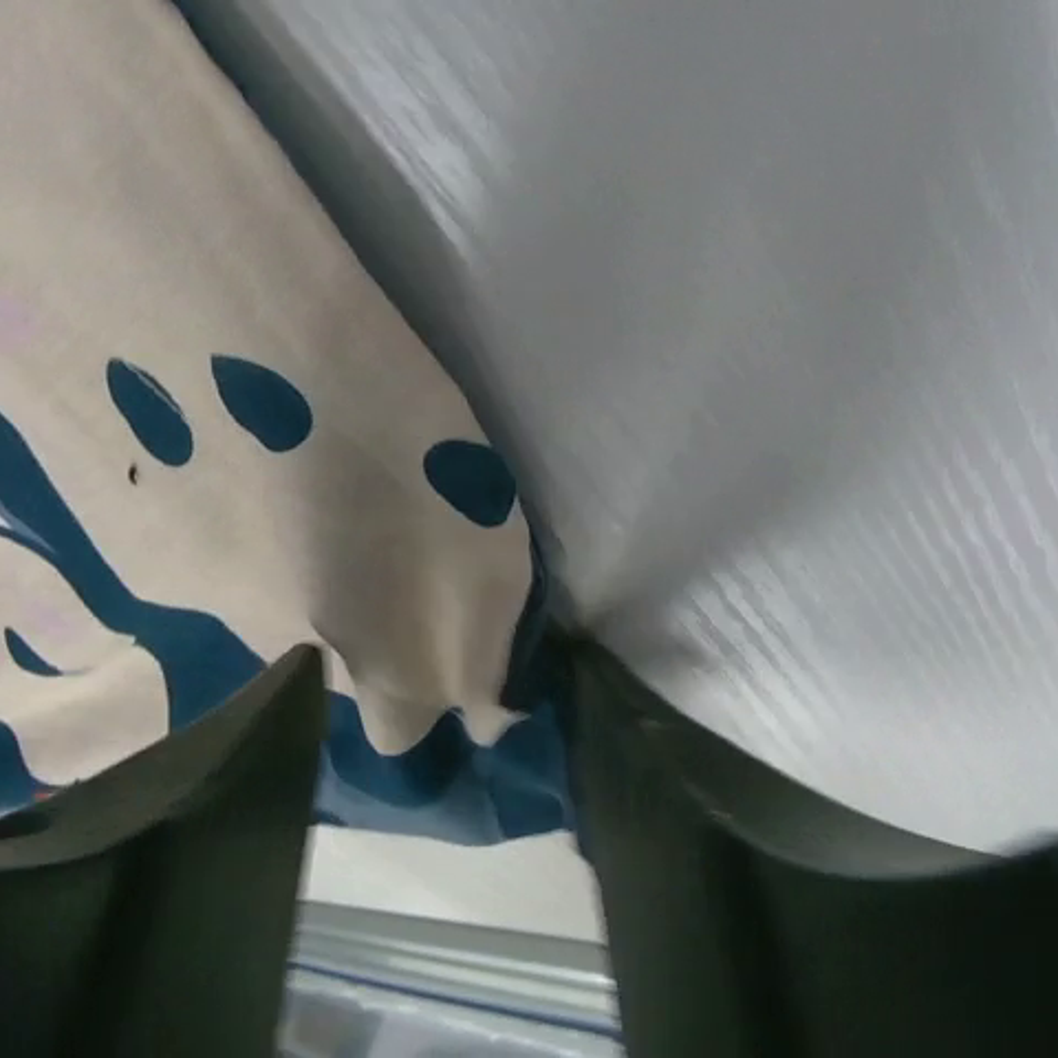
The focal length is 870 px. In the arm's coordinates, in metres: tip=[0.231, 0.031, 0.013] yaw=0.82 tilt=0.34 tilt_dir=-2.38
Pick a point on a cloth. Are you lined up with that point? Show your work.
Cloth: at (111, 439)
Going straight down, the gripper lands at: (454, 643)
Error right in the picture ≈ -0.059 m
Error up in the picture ≈ 0.030 m
Picture right, in the arm's axes = (cos(yaw), sin(yaw)) = (cos(0.82), sin(0.82)) = (0.682, 0.731)
Picture up, in the arm's axes = (-sin(yaw), cos(yaw)) = (-0.731, 0.682)
Move = error right × picture right + error up × picture up = -0.059 × (0.682, 0.731) + 0.030 × (-0.731, 0.682) = (-0.062, -0.023) m
New position = tip + move = (0.231, 0.031) + (-0.062, -0.023) = (0.169, 0.008) m
Length of the move = √((-0.062)² + (-0.023)²) = 0.066 m
Lined up (within 0.02 m)? 0.066 ≥ 0.02, so no
